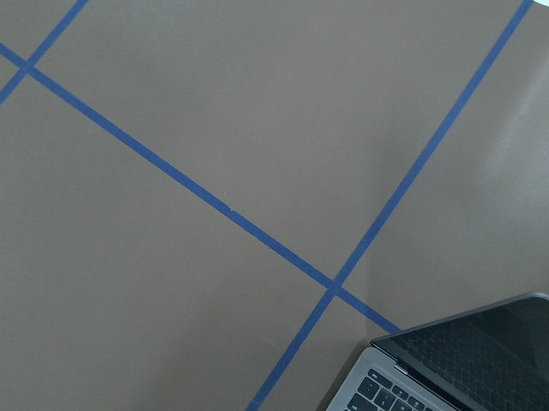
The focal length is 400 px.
(1) Which would the camera see as farther away: the surface at 462,336 or the surface at 102,207?
Solution: surface at 102,207
(2) Which would the camera see as farther away: the surface at 440,352 or the surface at 270,248?
Solution: surface at 270,248
(3) In this picture, how far from the camera is the surface at 170,203? Answer in inches.
Solution: 16.3
(4) Looking at this photo, what's the depth of the surface at 435,261? Answer in inches.
Solution: 16.4
(5) the depth at the surface at 149,86? Answer in inches.
Solution: 16.8
(6) Give me the direct distance from the surface at 462,336 to the surface at 435,261. Answer in inches.
Solution: 5.1
(7) how far is the surface at 270,248 from the surface at 440,352 in real life
Answer in inches.
Solution: 7.2
